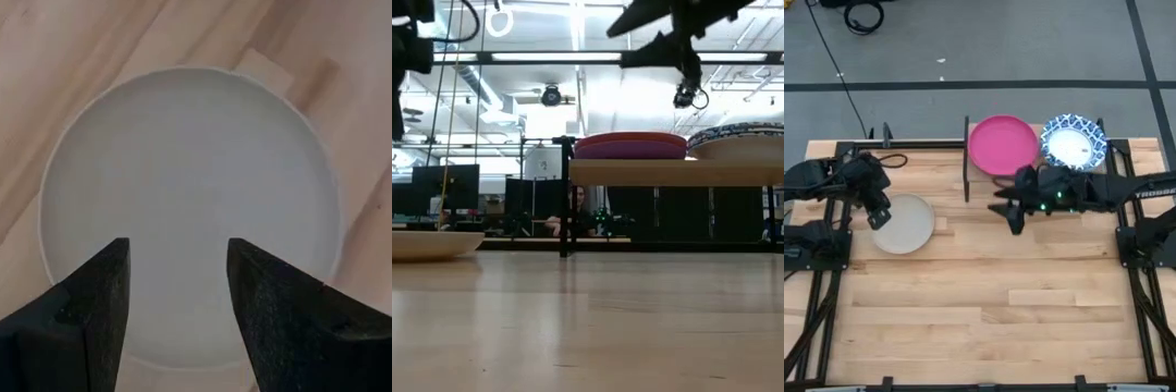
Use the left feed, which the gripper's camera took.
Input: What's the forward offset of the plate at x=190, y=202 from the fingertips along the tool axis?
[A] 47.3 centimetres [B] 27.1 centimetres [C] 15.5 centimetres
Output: C
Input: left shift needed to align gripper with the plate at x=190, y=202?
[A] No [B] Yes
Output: A
